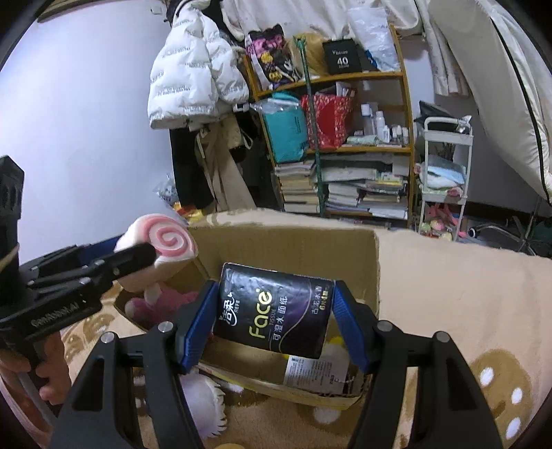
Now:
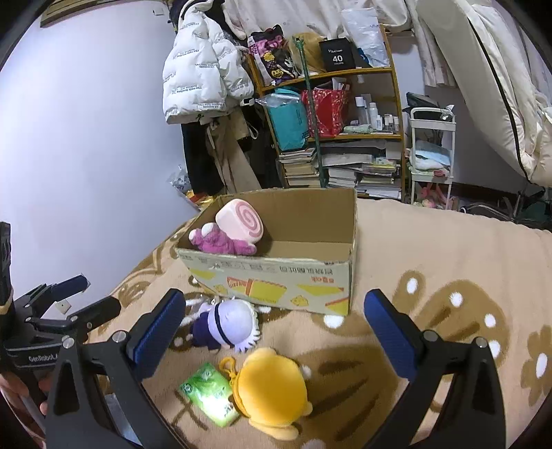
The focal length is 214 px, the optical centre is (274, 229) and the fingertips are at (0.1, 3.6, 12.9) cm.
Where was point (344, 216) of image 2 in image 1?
[360, 272]
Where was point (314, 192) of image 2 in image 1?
[319, 234]
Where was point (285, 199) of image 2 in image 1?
[280, 241]
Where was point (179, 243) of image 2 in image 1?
[117, 303]
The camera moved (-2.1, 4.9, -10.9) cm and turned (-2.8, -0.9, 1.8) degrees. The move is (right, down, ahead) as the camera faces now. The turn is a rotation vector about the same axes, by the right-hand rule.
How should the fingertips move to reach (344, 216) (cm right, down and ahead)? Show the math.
Match in image 1: (360, 272)
Lens distortion: small
Corrected for the turn = (360, 272) rotated by (2.8, 0.9, -1.8) degrees = (364, 259)
Shift in y = 259 - 216 = 43 px
Pixels from centre = 259 - 229 = 30 px
Depth = (focal length × move down - pixels from centre × move ahead) / shift = (214 × 4.9 - 30 × (-10.9)) / 43 = (1048.6 - (-327)) / 43 = 1375.6 / 43 = 32.0 cm
Right of the camera ≈ 10.9 cm
Down from the camera ≈ -2.0 cm
Offset = (right, down, depth) - fingertips = (10.9, -2.0, 32.0) - (0.1, 3.6, 12.9) = (10.8, -5.6, 19.1) cm
Would closing now pinch that exact spot? no
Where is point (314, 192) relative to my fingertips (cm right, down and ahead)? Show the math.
Match in image 1: (319, 234)
Lens distortion: small
Corrected for the turn = (319, 234) rotated by (2.8, 0.9, -1.8) degrees = (323, 222)
Shift in y = 222 - 192 = 30 px
Pixels from centre = 222 - 229 = -7 px
Depth = (focal length × move down - pixels from centre × move ahead) / shift = (214 × 4.9 - (-7) × (-10.9)) / 30 = (1048.6 - 76.3) / 30 = 972.3 / 30 = 32.4 cm
Right of the camera = (x - centre x) × depth / focal length = (314 - 274) × 32.4 / 214 = 6.1 cm
Down from the camera = (y - centre y) × depth / focal length = (192 - 229) × 32.4 / 214 = -5.6 cm
Offset = (right, down, depth) - fingertips = (6.1, -5.6, 32.4) - (0.1, 3.6, 12.9) = (6.0, -9.2, 19.5) cm
Would closing now pinch that exact spot? no
